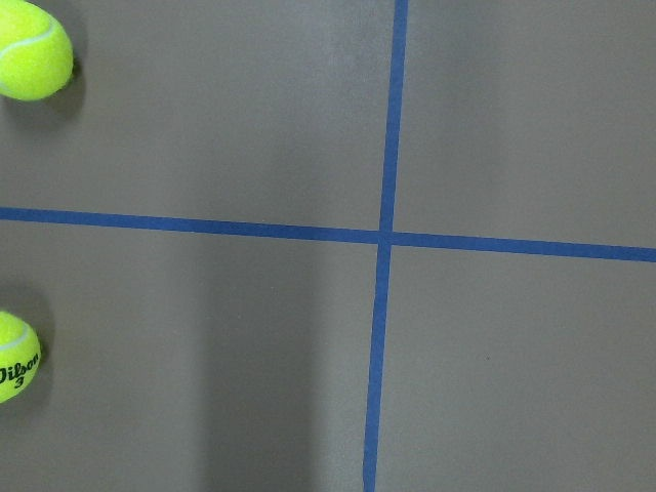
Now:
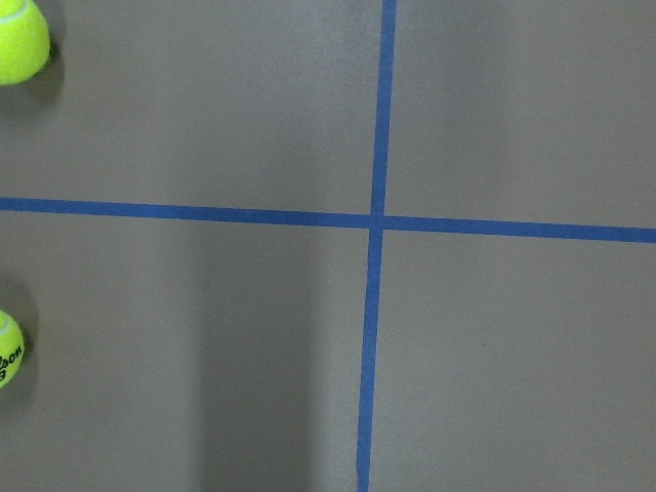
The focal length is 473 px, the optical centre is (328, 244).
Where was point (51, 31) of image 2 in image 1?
[75, 50]
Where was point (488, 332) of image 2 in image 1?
[491, 345]
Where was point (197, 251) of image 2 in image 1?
[211, 263]
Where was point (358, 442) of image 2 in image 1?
[364, 450]
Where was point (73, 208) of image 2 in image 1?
[91, 220]
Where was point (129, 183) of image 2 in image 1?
[146, 197]
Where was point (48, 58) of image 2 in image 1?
[71, 76]
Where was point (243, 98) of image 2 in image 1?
[258, 117]
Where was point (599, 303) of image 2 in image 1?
[597, 319]
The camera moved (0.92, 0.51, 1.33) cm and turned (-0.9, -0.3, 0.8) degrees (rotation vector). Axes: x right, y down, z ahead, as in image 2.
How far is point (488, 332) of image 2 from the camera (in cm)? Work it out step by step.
Same point in image 1: (491, 345)
Lens distortion: small
Without the rotation = (491, 345) rotated by (0.9, 0.3, -0.8) degrees = (495, 335)
Disparity in x = 495 − 488 = 7 px, too small to triangulate
Depth ≈ 34.2 cm
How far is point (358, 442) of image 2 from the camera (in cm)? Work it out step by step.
Same point in image 1: (364, 450)
Lens distortion: small
Without the rotation = (364, 450) rotated by (0.9, 0.3, -0.8) degrees = (369, 441)
Disparity in x = 369 − 358 = 11 px
Pixels from centre = 369 − 328 = 41 px
Depth = (focal length × move right − pixels from centre × move ahead) / disparity = (473 × 0.92 − 41 × 1.33) / 11 = (435.16 − 54.53) / 11 = 380.63 / 11 = 34.6 cm
